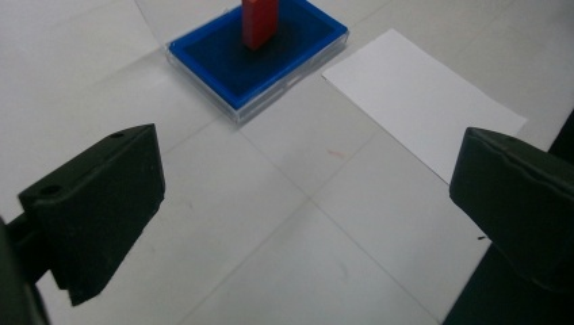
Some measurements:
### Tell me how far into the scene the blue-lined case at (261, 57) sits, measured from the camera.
23.6 centimeters

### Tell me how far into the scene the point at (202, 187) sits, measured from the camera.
19.5 centimeters

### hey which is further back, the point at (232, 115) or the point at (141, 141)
The point at (232, 115)

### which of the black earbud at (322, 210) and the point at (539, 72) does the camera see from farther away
Not in frame

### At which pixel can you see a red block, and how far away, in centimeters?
(260, 22), 22.7 centimeters

